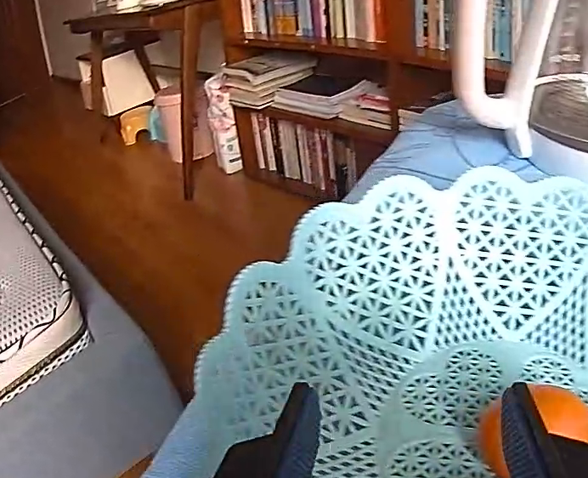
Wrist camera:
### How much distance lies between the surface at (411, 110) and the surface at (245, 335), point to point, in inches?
52.3 in.

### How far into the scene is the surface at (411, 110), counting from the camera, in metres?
1.406 m.

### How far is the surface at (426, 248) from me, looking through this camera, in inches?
9.0 in.

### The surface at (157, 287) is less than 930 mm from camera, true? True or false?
False.

